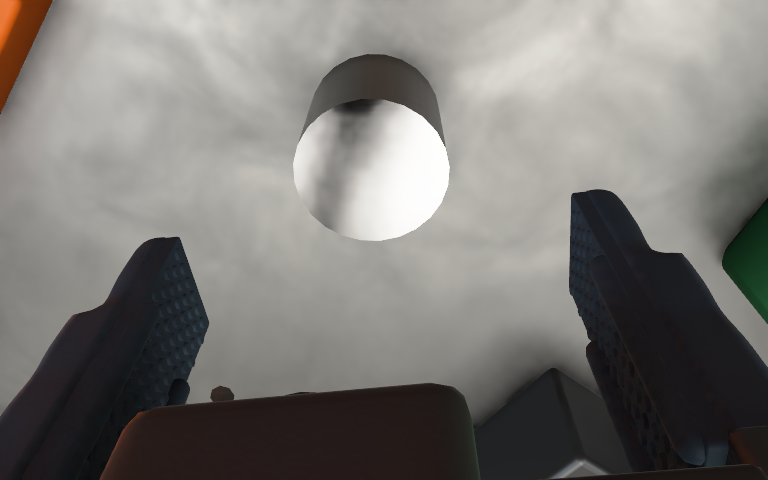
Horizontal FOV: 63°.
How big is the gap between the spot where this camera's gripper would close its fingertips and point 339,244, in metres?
0.128

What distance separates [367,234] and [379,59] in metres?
0.067

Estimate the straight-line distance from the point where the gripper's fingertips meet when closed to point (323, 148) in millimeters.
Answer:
61

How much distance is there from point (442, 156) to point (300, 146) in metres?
0.046

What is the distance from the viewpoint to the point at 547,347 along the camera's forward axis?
31.5 centimetres

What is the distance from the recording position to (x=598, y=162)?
0.860 ft

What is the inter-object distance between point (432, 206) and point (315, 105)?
0.053 meters

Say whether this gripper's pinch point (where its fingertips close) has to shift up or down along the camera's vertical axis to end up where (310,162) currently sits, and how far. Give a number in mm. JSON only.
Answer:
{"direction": "up", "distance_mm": 31}

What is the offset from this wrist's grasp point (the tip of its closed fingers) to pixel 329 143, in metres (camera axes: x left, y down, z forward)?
(0.016, -0.037, 0.045)

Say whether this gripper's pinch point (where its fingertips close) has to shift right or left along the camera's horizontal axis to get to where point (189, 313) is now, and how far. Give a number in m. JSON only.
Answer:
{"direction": "left", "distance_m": 0.046}

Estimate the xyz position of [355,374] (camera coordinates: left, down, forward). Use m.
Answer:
(0.015, 0.070, 0.326)

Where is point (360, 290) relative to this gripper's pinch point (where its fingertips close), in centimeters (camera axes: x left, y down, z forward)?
(1.0, 1.8, 14.0)

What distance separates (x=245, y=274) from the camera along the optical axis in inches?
11.57

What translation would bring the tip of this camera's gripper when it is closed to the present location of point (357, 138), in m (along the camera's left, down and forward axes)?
(0.007, -0.038, 0.044)

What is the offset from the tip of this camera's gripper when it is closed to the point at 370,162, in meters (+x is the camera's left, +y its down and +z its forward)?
(0.003, -0.031, 0.049)

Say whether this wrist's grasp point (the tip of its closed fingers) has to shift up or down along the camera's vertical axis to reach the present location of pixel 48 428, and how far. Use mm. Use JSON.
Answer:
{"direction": "down", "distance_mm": 25}

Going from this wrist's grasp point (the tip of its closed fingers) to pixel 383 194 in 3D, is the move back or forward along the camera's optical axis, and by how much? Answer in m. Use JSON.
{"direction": "forward", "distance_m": 0.055}

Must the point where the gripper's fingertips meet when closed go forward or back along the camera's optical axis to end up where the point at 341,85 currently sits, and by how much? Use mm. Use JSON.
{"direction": "forward", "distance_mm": 56}

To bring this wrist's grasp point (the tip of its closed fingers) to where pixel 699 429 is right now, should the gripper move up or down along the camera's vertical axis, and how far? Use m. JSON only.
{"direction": "down", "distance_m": 0.020}

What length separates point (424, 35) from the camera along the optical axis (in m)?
0.236
